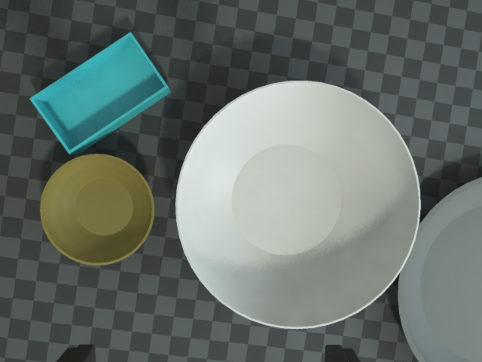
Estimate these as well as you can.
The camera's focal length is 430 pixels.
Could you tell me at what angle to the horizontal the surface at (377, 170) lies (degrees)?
45°.
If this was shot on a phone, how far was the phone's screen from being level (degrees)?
5°.
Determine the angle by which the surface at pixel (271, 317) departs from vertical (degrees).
9°.
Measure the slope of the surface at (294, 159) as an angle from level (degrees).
0°.
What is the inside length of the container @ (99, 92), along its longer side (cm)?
8.7cm.
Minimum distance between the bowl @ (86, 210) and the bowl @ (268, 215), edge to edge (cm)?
2.3cm.
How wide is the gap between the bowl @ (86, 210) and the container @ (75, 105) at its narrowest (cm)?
0.7cm.
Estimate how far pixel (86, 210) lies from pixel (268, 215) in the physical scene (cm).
14.8cm.
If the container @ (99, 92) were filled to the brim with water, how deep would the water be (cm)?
2.1cm.
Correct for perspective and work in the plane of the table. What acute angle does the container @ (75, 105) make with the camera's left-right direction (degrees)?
34°.
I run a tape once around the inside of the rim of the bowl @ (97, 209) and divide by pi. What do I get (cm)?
8.1cm.
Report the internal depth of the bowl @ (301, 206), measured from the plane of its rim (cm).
5.3cm.
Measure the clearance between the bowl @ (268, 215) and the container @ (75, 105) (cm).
4.7cm.
